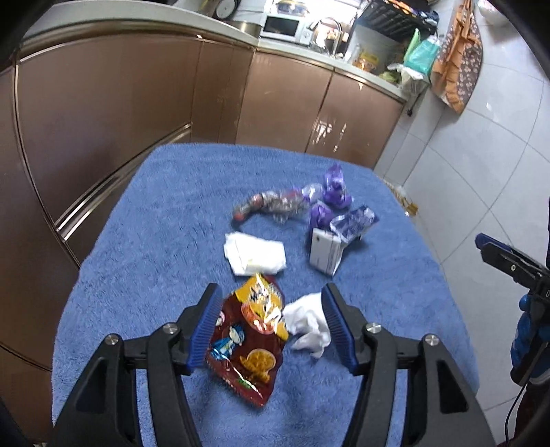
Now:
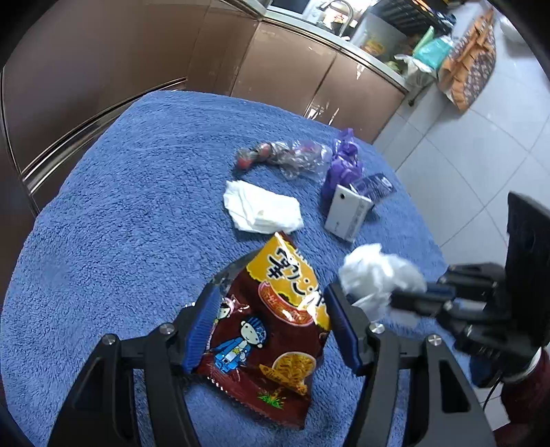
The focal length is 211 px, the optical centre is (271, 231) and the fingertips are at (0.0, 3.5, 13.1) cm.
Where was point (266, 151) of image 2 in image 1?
[258, 203]
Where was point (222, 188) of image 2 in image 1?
[223, 239]
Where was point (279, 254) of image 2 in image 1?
[257, 286]
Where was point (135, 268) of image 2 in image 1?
[162, 304]
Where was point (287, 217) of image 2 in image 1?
[272, 261]
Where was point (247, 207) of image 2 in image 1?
[241, 256]
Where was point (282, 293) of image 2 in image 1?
[256, 311]
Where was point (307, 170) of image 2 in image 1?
[295, 213]
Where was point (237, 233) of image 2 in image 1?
[234, 276]
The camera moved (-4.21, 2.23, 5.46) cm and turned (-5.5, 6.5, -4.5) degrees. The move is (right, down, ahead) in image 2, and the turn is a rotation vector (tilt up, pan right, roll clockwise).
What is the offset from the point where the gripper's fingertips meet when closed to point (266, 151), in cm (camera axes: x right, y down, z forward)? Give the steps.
Same point in image 1: (258, 203)
Lens distortion: small
Without the rotation = (258, 203) rotated by (5.5, -6.5, 4.5) degrees = (236, 180)
Disparity in x = 236 − 266 = -30 px
Pixels from centre = 236 − 271 = -35 px
Depth = (focal length × move right − pixels from centre × move ahead) / disparity = (211 × (-4.21) − (-35) × 5.46) / (-30) = (-888.31 − (-191.1)) / (-30) = -697.21 / (-30) = 23.2 cm
Right of the camera ≈ -0.6 cm
Down from the camera ≈ -9.2 cm
From the fingertips = (right, down, depth) − fingertips = (-0.6, -9.2, 23.2) − (0.0, 3.5, 13.1) = (-0.6, -12.7, 10.1) cm
Would closing now pinch that exact spot? no
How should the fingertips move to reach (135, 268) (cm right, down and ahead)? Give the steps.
Same point in image 1: (162, 304)
Lens distortion: too large to triangulate
Depth ≈ 12.5 cm
Right of the camera ≈ -9.6 cm
Down from the camera ≈ 2.6 cm
From the fingertips = (right, down, depth) − fingertips = (-9.6, 2.6, 12.5) − (0.0, 3.5, 13.1) = (-9.6, -0.9, -0.6) cm
Would closing now pinch that exact spot? no
